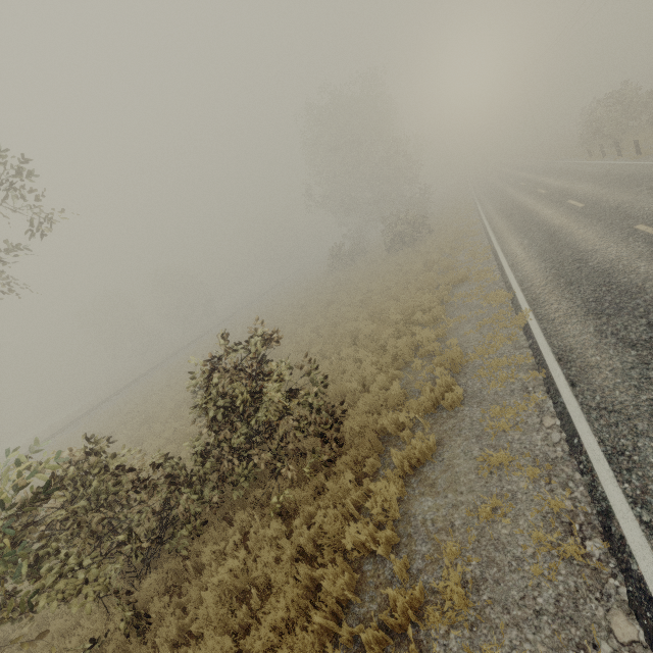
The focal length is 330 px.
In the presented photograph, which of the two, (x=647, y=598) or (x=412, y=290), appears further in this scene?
(x=412, y=290)

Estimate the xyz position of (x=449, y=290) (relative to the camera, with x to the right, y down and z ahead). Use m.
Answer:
(5.25, -1.55, 13.94)

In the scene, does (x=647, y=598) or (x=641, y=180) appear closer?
(x=647, y=598)

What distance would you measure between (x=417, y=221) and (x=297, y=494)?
25241mm

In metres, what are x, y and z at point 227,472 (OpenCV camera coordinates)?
(-2.30, 3.38, 7.54)

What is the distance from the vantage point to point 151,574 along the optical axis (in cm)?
682

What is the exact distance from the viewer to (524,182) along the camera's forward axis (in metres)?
28.0

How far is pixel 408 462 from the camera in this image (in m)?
6.30

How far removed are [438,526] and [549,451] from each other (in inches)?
83.5

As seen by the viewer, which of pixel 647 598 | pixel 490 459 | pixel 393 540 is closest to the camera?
pixel 647 598

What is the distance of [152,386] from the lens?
28.1 meters

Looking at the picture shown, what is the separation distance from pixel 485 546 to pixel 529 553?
0.52m

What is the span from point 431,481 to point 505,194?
94.7 feet

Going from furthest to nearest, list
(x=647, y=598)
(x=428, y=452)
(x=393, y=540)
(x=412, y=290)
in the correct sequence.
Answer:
(x=412, y=290), (x=428, y=452), (x=393, y=540), (x=647, y=598)

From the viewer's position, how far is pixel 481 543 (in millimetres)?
4465

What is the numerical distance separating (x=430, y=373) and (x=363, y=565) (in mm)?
5081

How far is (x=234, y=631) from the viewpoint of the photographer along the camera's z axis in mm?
5230

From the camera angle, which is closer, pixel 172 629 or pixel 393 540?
pixel 393 540

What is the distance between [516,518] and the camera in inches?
178

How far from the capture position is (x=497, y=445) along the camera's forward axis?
5758 mm

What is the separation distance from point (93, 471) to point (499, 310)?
10.5 meters
